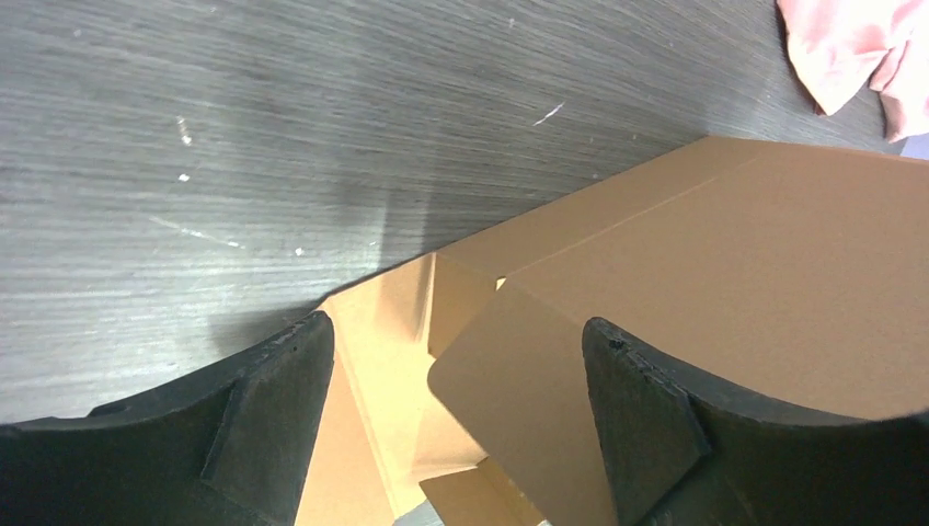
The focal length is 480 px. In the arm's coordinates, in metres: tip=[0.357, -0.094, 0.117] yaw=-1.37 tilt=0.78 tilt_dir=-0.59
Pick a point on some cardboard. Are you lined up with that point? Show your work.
Cardboard: pixel (743, 249)
Where the gripper would land if lowered vertically: (337, 241)
Offset right in the image ≈ 0.144 m
Offset up in the image ≈ 0.002 m
Image right, in the arm's axes = (cos(yaw), sin(yaw)) = (cos(-1.37), sin(-1.37)) = (0.199, -0.980)
Image up, in the arm's axes = (-sin(yaw), cos(yaw)) = (0.980, 0.199)
Move = offset right × image right + offset up × image up = 0.144 × (0.199, -0.980) + 0.002 × (0.980, 0.199) = (0.031, -0.141) m
Goal = tip + move = (0.357, -0.094) + (0.031, -0.141) = (0.388, -0.235) m
Length of the move = √(0.031² + (-0.141)²) = 0.144 m
Lined up (within 0.02 m)? 0.144 ≥ 0.02, so no
